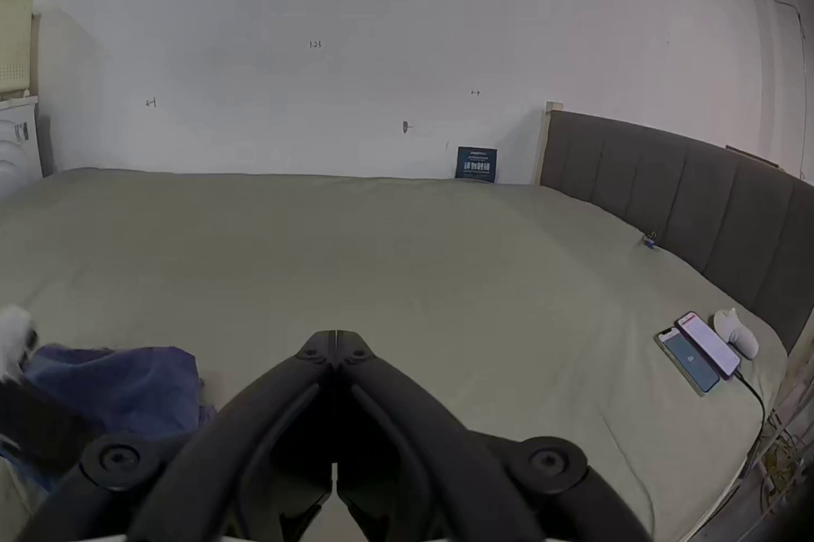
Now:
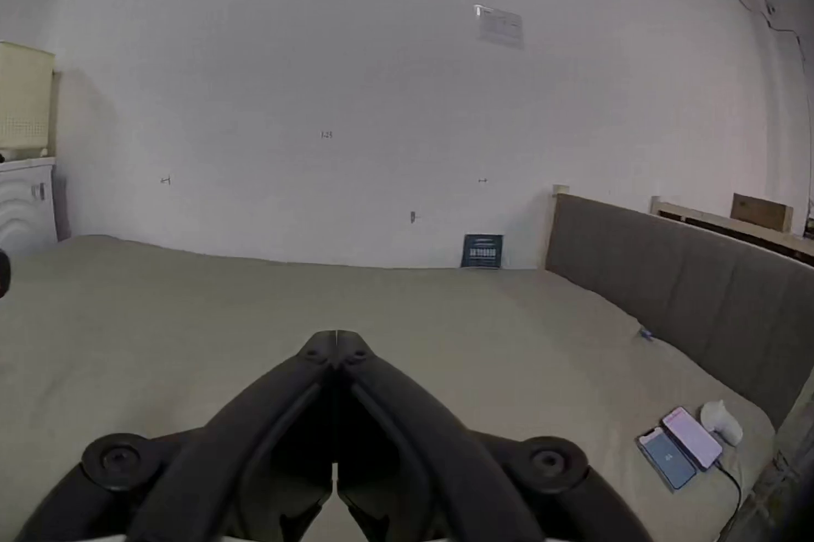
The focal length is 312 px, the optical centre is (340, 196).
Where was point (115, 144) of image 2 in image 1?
[98, 72]
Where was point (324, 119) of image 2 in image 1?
[311, 28]
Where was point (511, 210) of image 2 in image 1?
[504, 125]
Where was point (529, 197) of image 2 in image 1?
[522, 113]
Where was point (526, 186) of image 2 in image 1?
[519, 102]
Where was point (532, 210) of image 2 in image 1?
[525, 126]
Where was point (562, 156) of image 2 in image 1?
[555, 75]
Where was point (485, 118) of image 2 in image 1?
[477, 31]
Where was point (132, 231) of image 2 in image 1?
[118, 160]
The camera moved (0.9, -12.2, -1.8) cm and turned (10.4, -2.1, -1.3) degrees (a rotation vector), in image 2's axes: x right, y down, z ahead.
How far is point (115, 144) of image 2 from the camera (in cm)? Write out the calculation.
Same point in image 1: (98, 72)
Lens distortion: too large to triangulate
Depth by eye ~ 110.1 cm
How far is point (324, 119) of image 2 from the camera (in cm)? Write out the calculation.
Same point in image 1: (311, 28)
Lens distortion: too large to triangulate
Depth by eye ~ 109.3 cm
